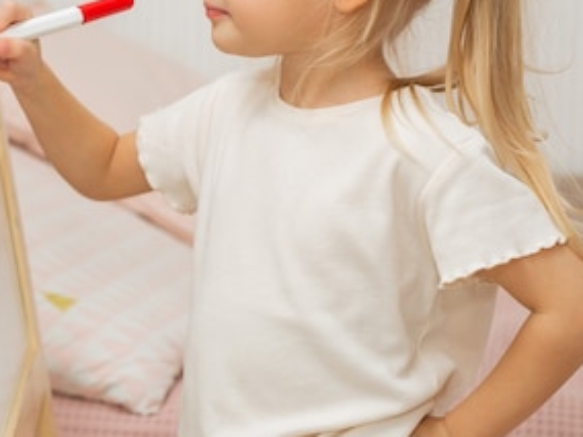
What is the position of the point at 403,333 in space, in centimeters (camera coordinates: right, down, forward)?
(9, 9, 107)

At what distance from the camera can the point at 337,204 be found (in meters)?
1.04

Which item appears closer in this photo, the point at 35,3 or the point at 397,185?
the point at 397,185

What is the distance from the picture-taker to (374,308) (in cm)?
106

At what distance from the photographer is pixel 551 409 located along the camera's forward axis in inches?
59.9

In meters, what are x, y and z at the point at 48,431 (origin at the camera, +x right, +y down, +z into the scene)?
(-0.24, 0.21, 1.36)

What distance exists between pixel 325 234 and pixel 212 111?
188 mm

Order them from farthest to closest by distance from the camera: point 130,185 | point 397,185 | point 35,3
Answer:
1. point 35,3
2. point 130,185
3. point 397,185

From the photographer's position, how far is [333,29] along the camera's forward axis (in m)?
1.06

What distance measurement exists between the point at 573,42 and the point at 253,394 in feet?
5.47

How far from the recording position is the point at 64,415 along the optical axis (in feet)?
4.94

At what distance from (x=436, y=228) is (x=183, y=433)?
0.95 ft

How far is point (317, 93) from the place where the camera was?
1.10 meters

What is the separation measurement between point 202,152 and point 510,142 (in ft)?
0.86

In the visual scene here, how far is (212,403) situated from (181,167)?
22cm

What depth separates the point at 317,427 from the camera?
3.48 feet

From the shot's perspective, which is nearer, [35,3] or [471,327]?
[471,327]

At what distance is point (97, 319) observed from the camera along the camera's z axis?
5.25ft

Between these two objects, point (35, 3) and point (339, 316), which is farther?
point (35, 3)

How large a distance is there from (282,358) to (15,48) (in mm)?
312

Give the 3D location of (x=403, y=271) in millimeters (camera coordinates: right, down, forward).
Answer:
(85, 40, 1059)

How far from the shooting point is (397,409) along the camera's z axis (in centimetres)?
107

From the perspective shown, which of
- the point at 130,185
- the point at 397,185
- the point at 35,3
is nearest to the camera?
the point at 397,185
